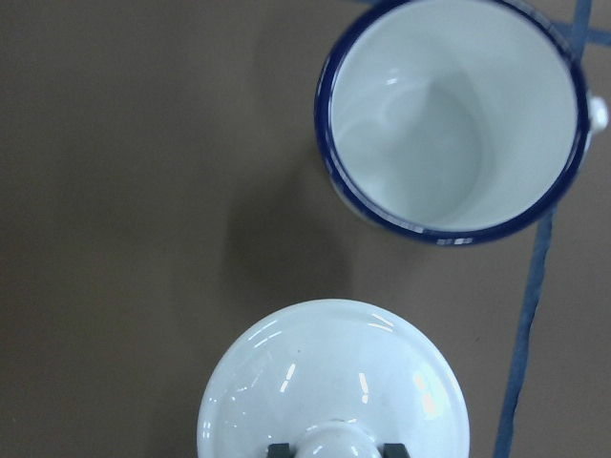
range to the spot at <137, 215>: 27.2 centimetres
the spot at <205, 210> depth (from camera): 27.1 centimetres
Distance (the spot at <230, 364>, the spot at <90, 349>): 14.7 centimetres
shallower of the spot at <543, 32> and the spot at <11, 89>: the spot at <543, 32>
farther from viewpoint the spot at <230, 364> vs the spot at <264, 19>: the spot at <264, 19>
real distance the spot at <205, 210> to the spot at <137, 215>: 4.2 centimetres
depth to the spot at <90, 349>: 27.1 centimetres
